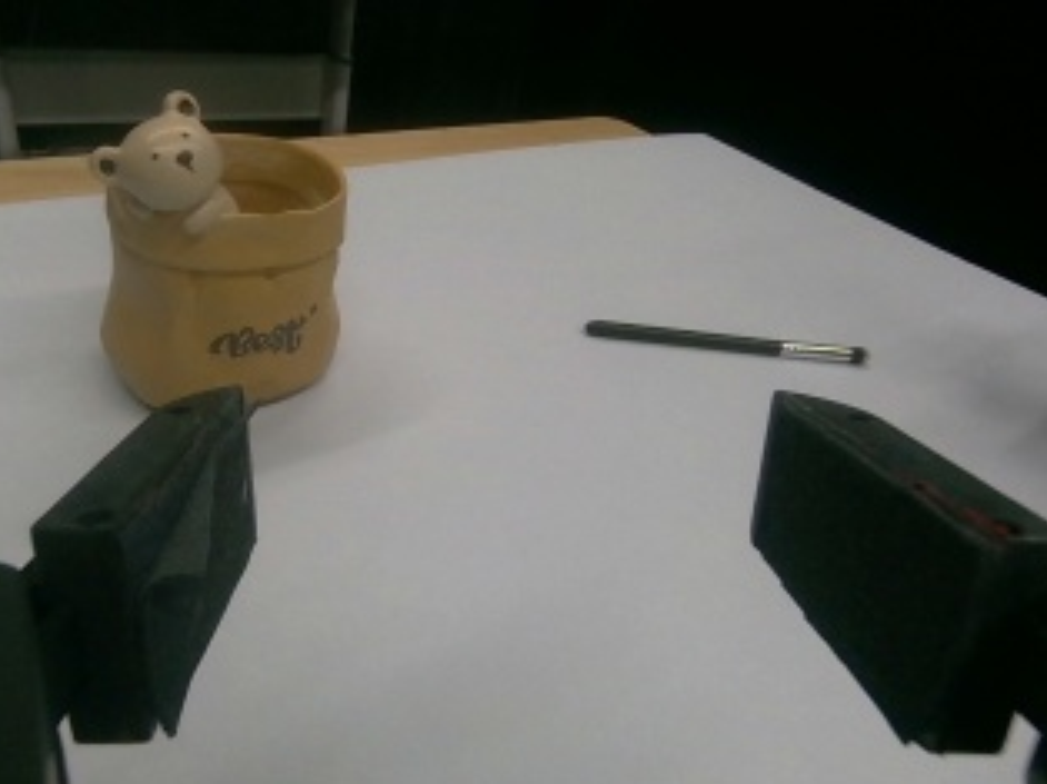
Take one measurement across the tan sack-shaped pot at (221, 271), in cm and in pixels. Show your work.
True size: about 7.3 cm
Edges: (114, 250), (340, 243)
Size in the image = sqrt((340 - 114)^2 + (250 - 243)^2) = 226 px
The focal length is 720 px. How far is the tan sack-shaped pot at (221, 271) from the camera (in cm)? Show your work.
Distance from the camera = focal length * true size / size in the image = 720 * 7.3 / 226 = 23.3 cm
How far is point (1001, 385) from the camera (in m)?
0.384
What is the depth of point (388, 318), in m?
0.329
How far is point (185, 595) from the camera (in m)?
0.074
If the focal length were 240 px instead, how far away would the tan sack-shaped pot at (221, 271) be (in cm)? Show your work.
Distance from the camera = focal length * true size / size in the image = 240 * 7.3 / 226 = 7.8 cm
